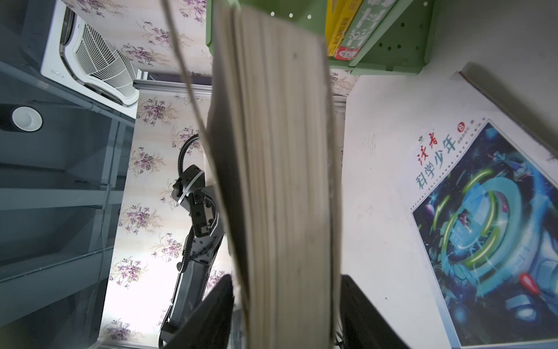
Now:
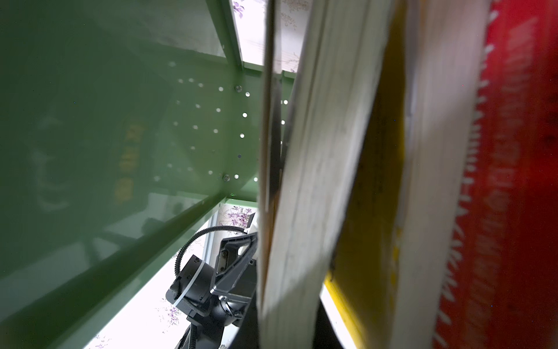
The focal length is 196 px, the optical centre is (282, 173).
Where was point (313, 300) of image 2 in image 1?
moved
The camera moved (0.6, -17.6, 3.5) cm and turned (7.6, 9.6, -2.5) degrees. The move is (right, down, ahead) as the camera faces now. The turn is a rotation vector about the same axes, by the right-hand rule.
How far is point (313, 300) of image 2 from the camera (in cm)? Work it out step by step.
Same point in image 1: it moved, so can't triangulate
Depth ≈ 5.3 cm
